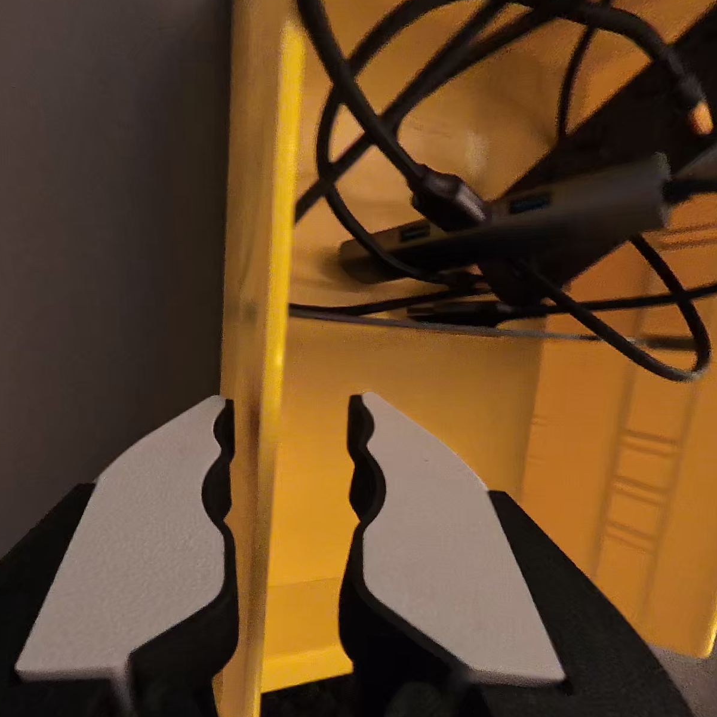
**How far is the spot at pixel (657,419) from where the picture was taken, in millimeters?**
about 242 millimeters

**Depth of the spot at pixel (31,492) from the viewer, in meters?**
about 0.170 meters

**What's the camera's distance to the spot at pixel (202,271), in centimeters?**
about 19.9 centimeters

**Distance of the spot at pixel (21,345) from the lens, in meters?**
about 0.168 meters

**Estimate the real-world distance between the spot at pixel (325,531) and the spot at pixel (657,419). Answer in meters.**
about 0.164 meters

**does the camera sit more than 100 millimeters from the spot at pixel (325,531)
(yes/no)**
yes

